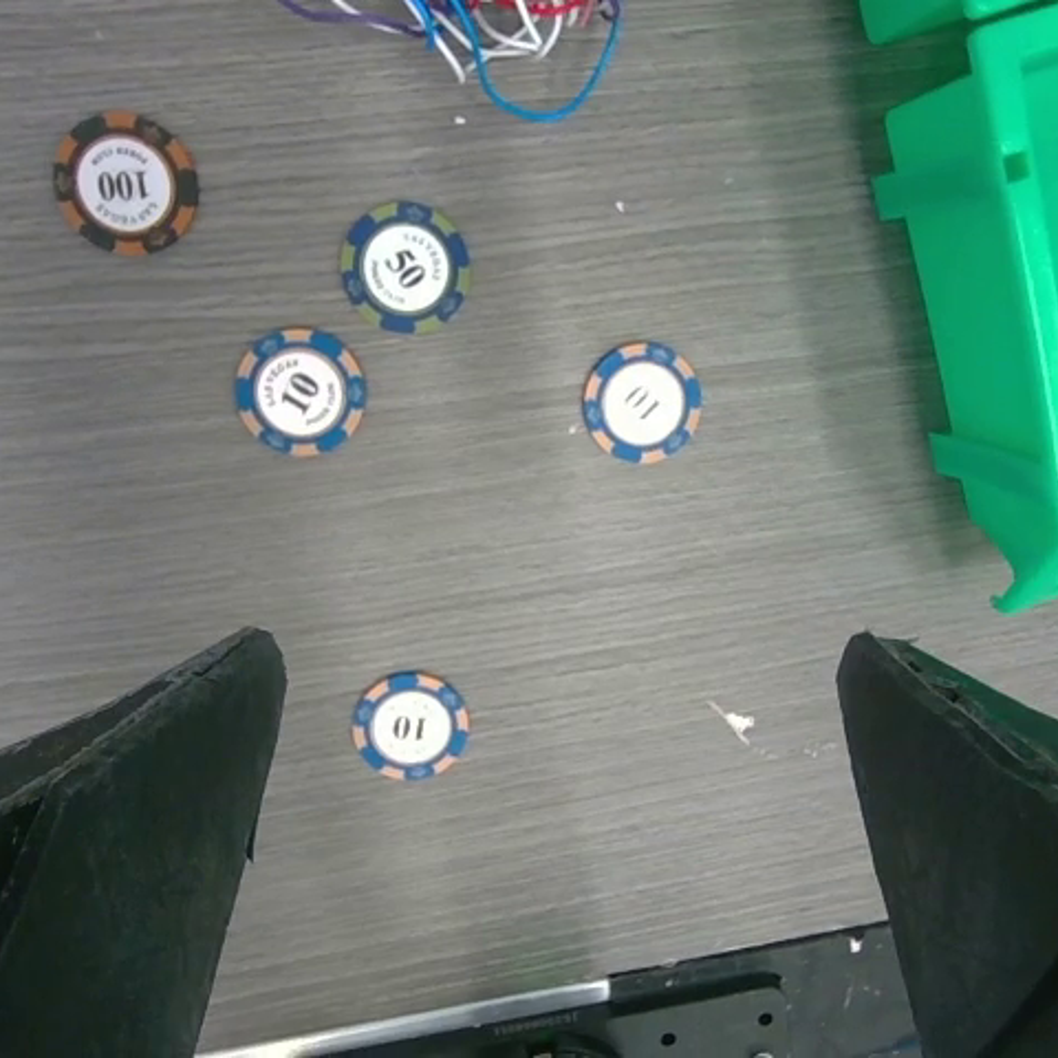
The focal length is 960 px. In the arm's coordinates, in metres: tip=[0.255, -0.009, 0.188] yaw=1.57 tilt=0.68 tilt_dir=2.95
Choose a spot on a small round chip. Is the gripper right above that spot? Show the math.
Small round chip: pixel (122, 159)
Going straight down, the gripper lands at: (502, 477)
Offset right in the image: about -0.111 m
Offset up in the image: about 0.098 m
Image right, in the arm's axes = (cos(yaw), sin(yaw)) = (cos(1.57), sin(1.57)) = (0.001, 1.000)
Image up, in the arm's axes = (-sin(yaw), cos(yaw)) = (-1.000, 0.001)
Move = offset right * image right + offset up * image up = -0.111 * (0.001, 1.000) + 0.098 * (-1.000, 0.001) = (-0.098, -0.111) m
New position = tip + move = (0.255, -0.009) + (-0.098, -0.111) = (0.157, -0.120) m
Distance to move = sqrt((-0.098)^2 + (-0.111)^2) = 0.148 m
Lined up (within 0.02 m)? 0.148 >= 0.02, so no
